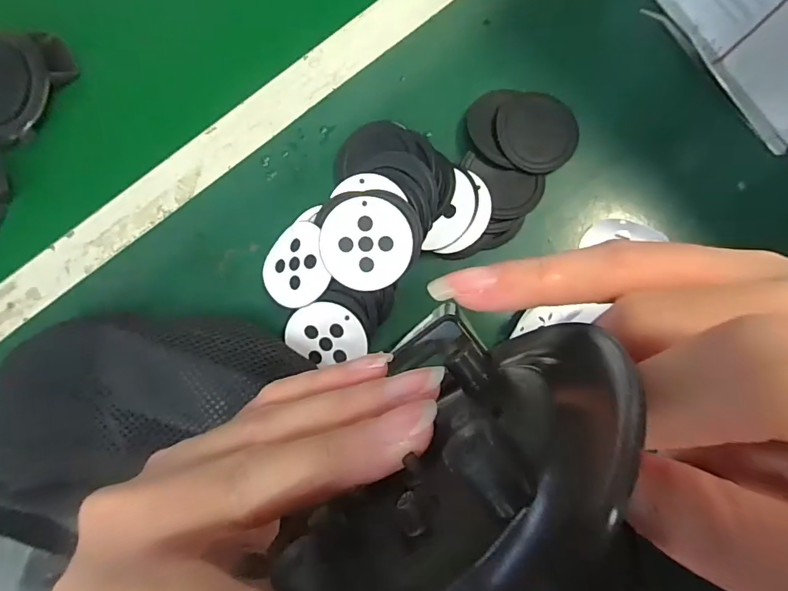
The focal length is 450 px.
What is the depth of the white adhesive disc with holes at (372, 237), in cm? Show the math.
Edge pixels: (366, 195), (366, 291)
Physical span ≈ 6.5 cm
Span in the image = 291 - 195 = 96 px
Depth = focal length · physical span / span in the image = 450 · 6.5 / 96 = 30.5 cm
